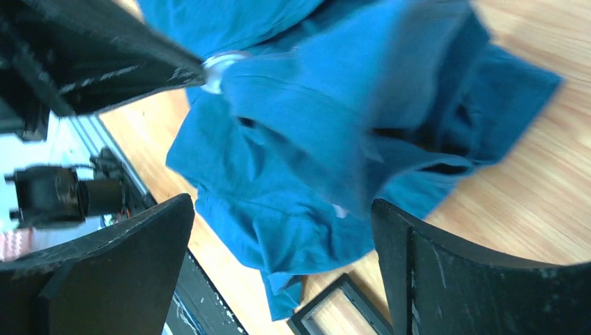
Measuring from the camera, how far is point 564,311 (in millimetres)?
45

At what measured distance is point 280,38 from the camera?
31.3 centimetres

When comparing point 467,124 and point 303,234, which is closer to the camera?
point 467,124

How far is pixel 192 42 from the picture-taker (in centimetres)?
37.3

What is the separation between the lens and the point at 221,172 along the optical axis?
1.131 ft

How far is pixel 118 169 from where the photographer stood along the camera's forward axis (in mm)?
510

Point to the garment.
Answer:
(313, 125)

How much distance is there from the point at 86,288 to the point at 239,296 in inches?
12.51

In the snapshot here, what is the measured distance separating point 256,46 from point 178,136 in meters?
0.141

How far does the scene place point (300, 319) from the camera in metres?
0.299

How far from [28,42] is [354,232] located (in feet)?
0.798

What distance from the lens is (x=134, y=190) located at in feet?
1.594

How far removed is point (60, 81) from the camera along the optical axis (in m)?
0.152

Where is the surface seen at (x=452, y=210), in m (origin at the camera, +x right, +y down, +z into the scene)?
(0.126, 0.035, 0.234)

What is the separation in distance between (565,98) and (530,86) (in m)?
0.022

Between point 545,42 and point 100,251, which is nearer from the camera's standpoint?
point 100,251

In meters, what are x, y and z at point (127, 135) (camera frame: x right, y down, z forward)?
(-0.281, -0.052, 0.507)

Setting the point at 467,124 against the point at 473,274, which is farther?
the point at 467,124
